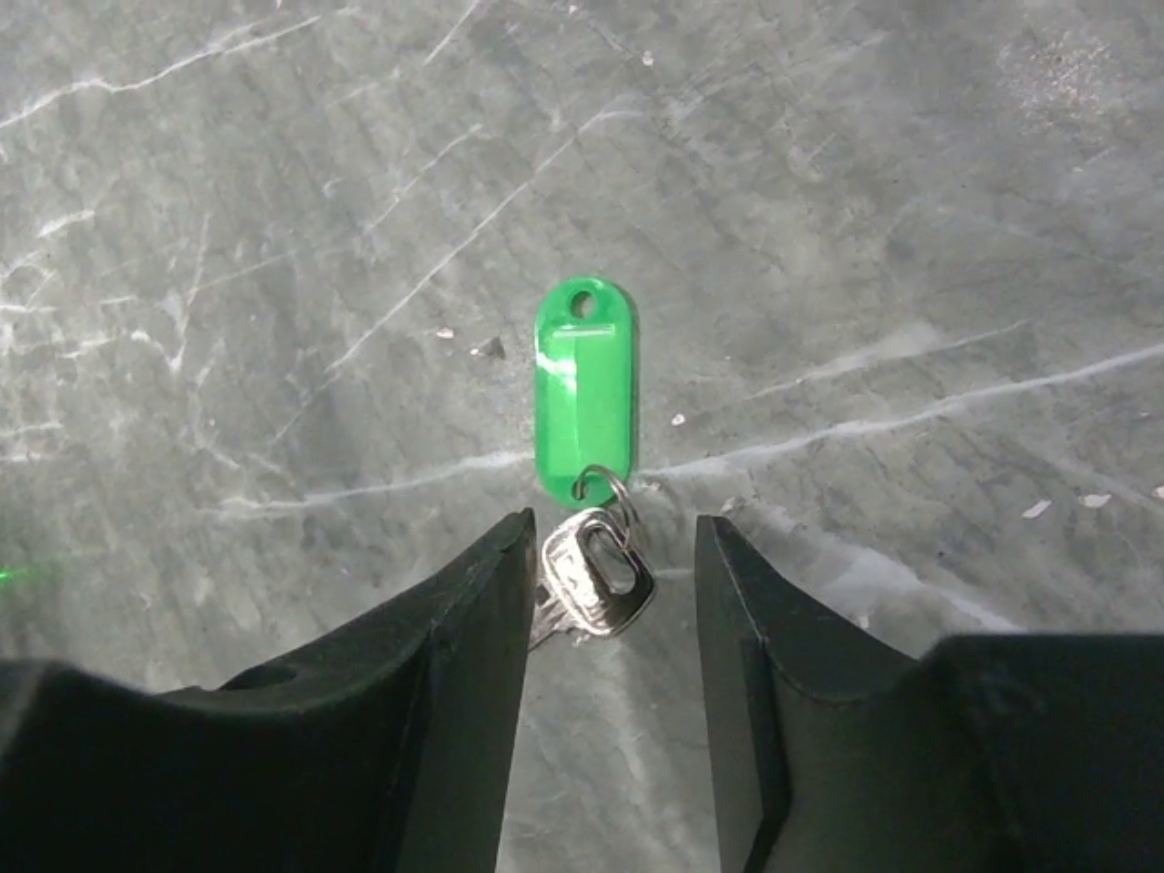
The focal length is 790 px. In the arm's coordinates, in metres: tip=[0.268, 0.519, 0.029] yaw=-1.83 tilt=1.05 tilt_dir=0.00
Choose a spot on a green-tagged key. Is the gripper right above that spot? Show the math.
Green-tagged key: at (586, 326)
Where the gripper would land: (644, 532)
Gap right in the picture ≈ -0.012 m
Gap up in the picture ≈ 0.043 m
Picture right, in the arm's axes = (cos(yaw), sin(yaw)) = (cos(-1.83), sin(-1.83)) = (-0.256, -0.967)
Picture up, in the arm's axes = (-sin(yaw), cos(yaw)) = (0.967, -0.256)
Move = gap right × picture right + gap up × picture up = -0.012 × (-0.256, -0.967) + 0.043 × (0.967, -0.256) = (0.045, 0.001) m
Goal = tip + move = (0.268, 0.519) + (0.045, 0.001) = (0.313, 0.520) m
Length of the move = √(0.045² + 0.001²) = 0.045 m
Lined up (within 0.02 m)? 0.045 ≥ 0.02, so no
